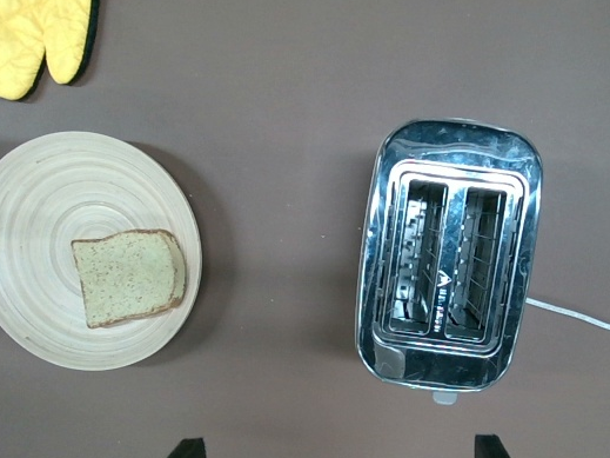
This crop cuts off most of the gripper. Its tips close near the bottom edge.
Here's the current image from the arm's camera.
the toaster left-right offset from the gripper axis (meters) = right by 0.085
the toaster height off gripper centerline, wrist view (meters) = up by 0.075
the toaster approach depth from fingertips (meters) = 0.254
